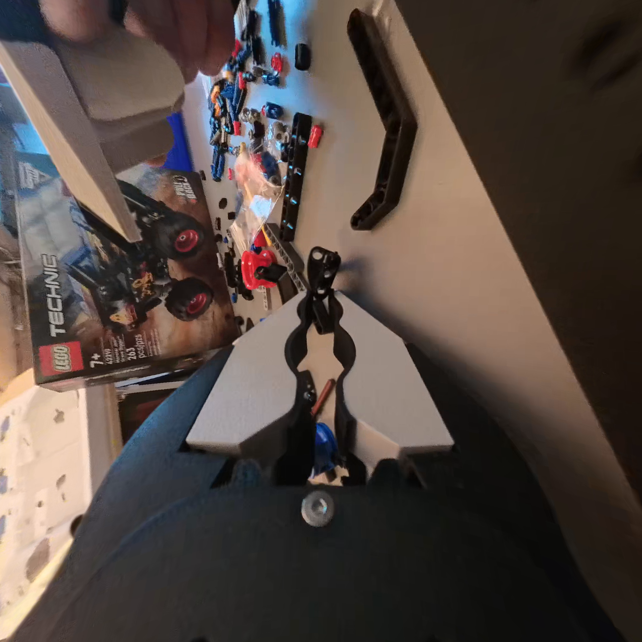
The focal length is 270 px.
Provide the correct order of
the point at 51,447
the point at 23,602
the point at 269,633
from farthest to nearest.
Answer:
the point at 51,447 > the point at 23,602 > the point at 269,633

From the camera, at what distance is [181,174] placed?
0.382 metres

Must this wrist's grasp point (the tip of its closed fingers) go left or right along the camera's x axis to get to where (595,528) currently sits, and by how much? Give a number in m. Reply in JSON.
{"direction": "right", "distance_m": 0.072}

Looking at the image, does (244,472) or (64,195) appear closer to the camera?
(244,472)

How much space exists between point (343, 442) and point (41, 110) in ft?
0.495

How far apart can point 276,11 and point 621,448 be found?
0.251 metres

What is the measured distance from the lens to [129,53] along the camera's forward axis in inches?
4.30

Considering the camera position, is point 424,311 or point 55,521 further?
point 55,521

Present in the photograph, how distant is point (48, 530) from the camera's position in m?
0.314

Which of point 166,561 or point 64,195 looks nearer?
point 166,561

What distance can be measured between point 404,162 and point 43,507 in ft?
1.697

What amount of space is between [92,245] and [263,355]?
1.091 ft

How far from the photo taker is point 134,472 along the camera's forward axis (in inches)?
2.29

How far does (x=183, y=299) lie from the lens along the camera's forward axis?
0.330 metres

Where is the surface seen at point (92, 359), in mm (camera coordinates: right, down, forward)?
(-232, 39, 273)

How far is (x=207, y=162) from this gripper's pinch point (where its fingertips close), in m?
0.306

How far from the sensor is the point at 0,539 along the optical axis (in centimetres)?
34.4

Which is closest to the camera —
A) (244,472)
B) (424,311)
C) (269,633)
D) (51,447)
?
(269,633)

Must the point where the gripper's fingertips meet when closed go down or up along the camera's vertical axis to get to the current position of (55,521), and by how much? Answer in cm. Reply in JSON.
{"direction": "down", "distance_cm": 24.9}

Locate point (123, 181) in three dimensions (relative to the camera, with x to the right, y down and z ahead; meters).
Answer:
(-0.249, -0.177, 0.340)

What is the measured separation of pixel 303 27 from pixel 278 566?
21.6 cm

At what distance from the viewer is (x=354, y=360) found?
8.8cm

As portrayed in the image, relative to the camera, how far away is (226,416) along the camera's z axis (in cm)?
7.0

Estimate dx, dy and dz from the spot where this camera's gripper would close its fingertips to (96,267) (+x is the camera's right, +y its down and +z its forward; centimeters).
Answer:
(-24.9, -4.4, 14.6)

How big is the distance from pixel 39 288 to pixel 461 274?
0.376 m

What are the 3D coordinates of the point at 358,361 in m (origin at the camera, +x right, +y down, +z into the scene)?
(0.012, 0.013, 0.087)

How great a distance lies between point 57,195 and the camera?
302mm
